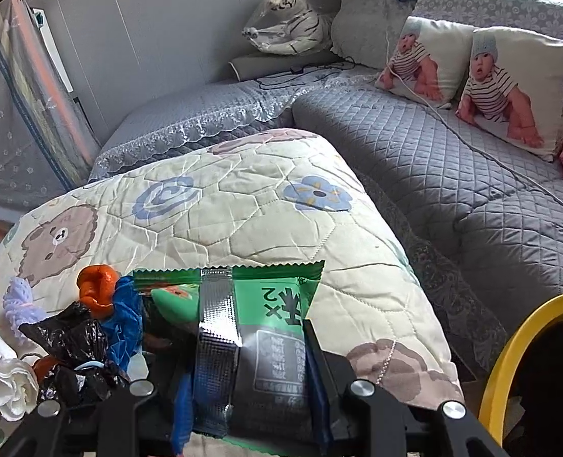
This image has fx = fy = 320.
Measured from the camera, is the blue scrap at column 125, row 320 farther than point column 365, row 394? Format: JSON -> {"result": true}
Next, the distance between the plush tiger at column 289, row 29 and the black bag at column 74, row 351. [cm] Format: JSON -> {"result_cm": 212}
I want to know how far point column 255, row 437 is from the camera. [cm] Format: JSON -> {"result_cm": 8}
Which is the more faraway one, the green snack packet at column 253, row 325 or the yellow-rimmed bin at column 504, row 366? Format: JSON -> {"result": "yellow-rimmed bin"}
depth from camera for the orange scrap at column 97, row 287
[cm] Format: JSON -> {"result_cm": 29}
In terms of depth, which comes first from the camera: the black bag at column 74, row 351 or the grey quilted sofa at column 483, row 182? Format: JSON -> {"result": "black bag"}
